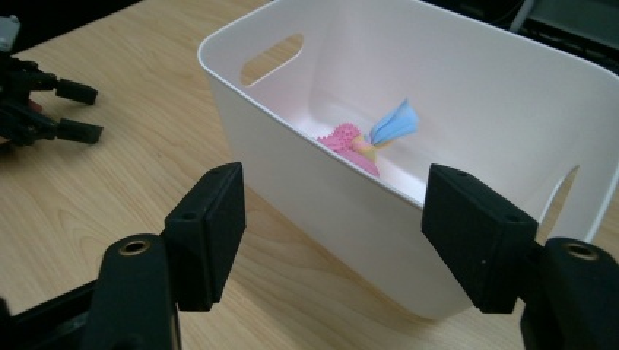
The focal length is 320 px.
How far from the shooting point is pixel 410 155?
0.347m

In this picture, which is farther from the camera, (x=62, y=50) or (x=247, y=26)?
(x=62, y=50)

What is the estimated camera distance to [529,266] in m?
0.071

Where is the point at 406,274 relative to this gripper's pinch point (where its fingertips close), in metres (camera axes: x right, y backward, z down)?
(0.056, -0.099, 0.060)

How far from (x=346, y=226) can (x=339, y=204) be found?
24 millimetres

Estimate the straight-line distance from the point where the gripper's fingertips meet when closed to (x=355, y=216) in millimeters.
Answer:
94

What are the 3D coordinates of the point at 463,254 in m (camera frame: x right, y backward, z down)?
(0.041, -0.084, 0.021)

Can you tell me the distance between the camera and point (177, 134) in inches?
14.86

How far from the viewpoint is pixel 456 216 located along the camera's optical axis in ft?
0.286

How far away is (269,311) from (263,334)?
0.70 inches

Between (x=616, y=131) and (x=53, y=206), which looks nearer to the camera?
(x=616, y=131)

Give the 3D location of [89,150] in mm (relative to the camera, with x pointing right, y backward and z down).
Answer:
(-253, -363, -27)

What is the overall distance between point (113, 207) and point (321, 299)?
227mm

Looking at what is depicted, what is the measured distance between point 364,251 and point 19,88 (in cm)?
40.0

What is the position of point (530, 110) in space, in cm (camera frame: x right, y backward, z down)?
(18.0, -25.6, -5.3)

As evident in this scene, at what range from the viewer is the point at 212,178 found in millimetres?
91

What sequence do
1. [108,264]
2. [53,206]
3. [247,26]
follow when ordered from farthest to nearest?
[53,206] → [247,26] → [108,264]

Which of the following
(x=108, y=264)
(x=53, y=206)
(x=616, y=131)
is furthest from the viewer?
(x=53, y=206)

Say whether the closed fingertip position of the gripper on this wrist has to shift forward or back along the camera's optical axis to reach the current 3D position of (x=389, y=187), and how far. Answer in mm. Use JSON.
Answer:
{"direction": "forward", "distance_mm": 43}

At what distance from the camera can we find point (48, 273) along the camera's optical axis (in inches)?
10.99

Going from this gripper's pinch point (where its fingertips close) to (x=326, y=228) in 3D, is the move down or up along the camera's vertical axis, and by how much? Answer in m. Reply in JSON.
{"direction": "down", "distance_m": 0.036}

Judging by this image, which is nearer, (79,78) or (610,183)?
(610,183)

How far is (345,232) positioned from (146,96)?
33.8cm

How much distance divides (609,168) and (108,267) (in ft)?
0.748

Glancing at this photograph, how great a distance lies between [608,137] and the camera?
20.7 cm

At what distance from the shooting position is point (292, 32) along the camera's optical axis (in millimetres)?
299

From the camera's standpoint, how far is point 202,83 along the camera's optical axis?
0.435 metres
